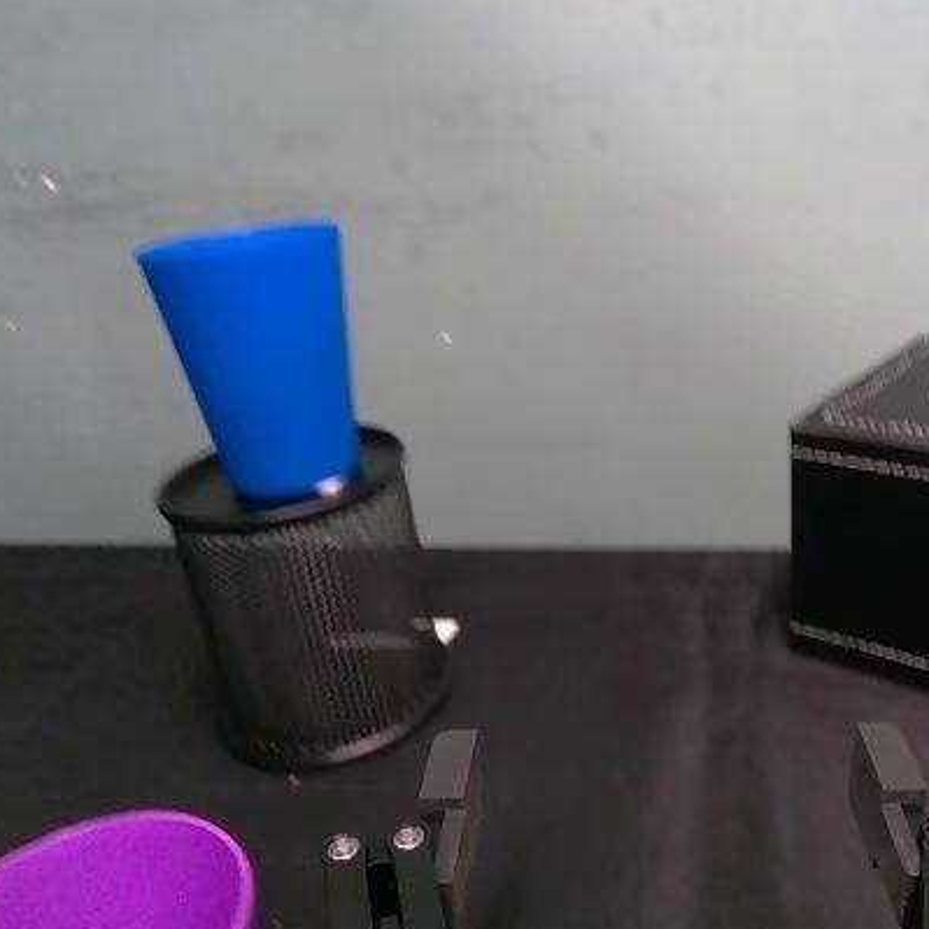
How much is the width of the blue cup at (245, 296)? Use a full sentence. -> A gripper closing on the blue cup at (245, 296) needs an opening of about 4.9 cm.
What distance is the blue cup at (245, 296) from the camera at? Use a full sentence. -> Relative to the camera, the blue cup at (245, 296) sits at a depth of 27.0 cm.
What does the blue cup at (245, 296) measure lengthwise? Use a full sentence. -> The estimated length of the blue cup at (245, 296) is 9.4 cm.
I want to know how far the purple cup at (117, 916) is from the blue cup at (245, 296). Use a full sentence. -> Measured point to point, the purple cup at (117, 916) and the blue cup at (245, 296) are 16.5 cm apart.
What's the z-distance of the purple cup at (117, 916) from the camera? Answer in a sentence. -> The distance from the camera to the purple cup at (117, 916) comes out to 19.4 cm.
